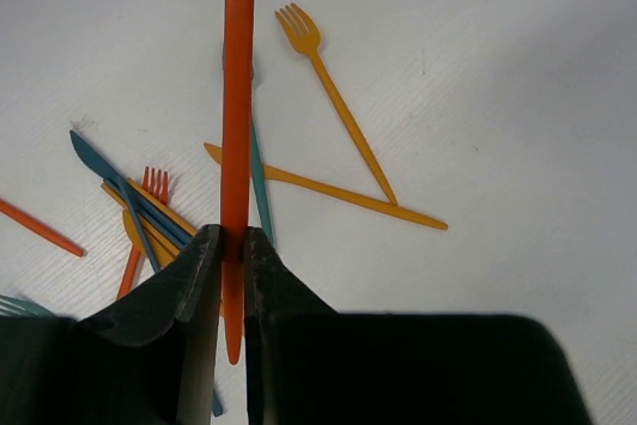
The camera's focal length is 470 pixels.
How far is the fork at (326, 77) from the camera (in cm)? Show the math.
Physical size ≈ 17.5 cm
Endpoints: (288, 6), (395, 203)
Size in pixels = √((395 − 288)² + (203 − 6)²) = 224 px
Distance = focal length × physical size / size in pixels = 470 × 17.5 / 224 = 36.7 cm
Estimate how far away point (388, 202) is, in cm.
34.1
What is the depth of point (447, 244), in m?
0.336
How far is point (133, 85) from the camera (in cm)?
37.6
